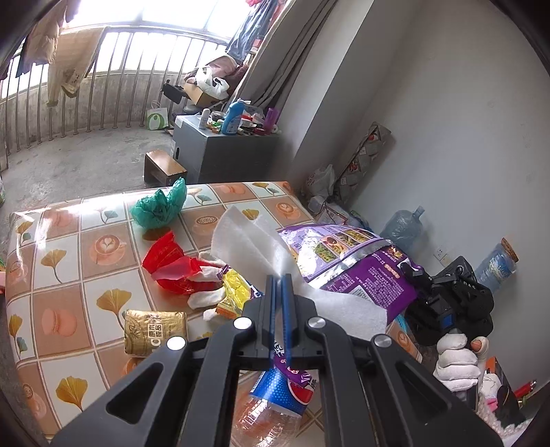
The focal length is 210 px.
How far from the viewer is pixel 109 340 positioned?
0.169m

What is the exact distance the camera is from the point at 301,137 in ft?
4.147

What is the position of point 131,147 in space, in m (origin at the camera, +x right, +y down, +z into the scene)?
(-1.139, -0.667, 1.298)

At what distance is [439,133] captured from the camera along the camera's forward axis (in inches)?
42.32

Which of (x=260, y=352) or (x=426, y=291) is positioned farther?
(x=426, y=291)

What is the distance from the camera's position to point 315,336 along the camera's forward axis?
0.071 metres

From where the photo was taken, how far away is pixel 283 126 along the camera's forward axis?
133.9cm

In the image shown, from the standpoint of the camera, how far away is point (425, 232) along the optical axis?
1345 mm

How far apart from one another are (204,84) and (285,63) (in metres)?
0.575

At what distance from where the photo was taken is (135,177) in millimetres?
1081

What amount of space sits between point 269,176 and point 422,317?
142.5cm

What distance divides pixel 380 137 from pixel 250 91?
3.170ft

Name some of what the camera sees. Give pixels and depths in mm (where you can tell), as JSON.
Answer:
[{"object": "clear Pepsi bottle", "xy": [275, 399]}, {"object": "gold packet", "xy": [155, 332], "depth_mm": 183}, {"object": "white tissue sheet", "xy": [251, 241], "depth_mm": 130}, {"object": "grey cabinet", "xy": [223, 155], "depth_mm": 1028}, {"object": "red plastic wrapper", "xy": [172, 268], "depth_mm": 251}, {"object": "patterned table", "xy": [69, 275]}]

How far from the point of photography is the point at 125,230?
292mm

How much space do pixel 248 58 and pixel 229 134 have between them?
0.940m

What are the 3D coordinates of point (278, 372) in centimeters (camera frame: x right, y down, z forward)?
(0.3, 13.3, 16.9)

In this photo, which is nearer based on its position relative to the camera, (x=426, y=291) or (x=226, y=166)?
(x=426, y=291)
